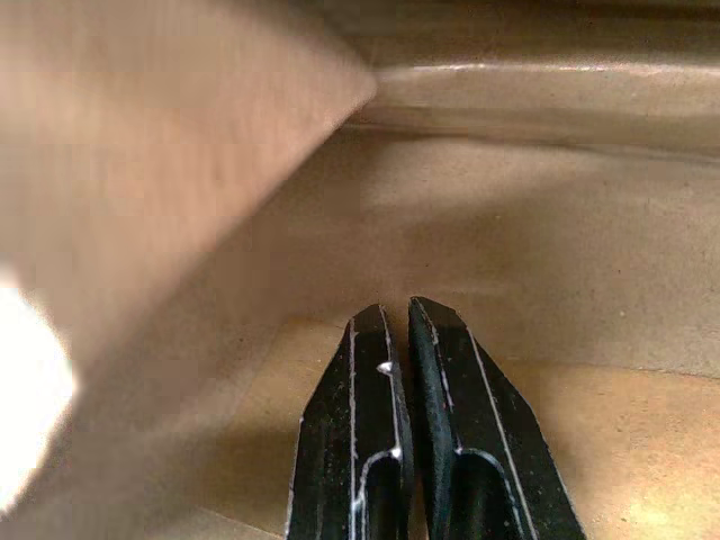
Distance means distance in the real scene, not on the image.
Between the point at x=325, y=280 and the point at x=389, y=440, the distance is 55 mm.
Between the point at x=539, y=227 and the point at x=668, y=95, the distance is 36 mm.
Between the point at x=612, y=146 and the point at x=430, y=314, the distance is 59 mm.
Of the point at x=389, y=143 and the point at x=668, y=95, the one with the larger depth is the point at x=389, y=143.
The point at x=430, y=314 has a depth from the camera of 90 mm.
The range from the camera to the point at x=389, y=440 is 62 mm.
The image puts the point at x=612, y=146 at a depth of 102 mm.
